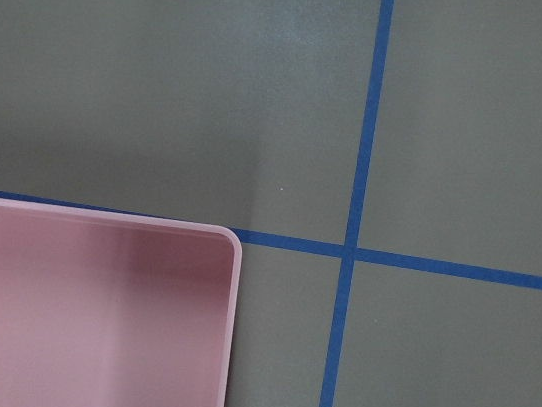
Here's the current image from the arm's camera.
Measured from the camera, the spot at pixel (448, 50) is 37.4 cm away.
Measured from the camera, the spot at pixel (132, 352) is 36.2 cm away.
The spot at pixel (85, 226) lies at roughly 36.7 cm from the camera.
The spot at pixel (59, 367) appears at a camera distance of 36.2 cm.
The spot at pixel (85, 226) and the spot at pixel (59, 367) sit about 11.3 cm from each other.
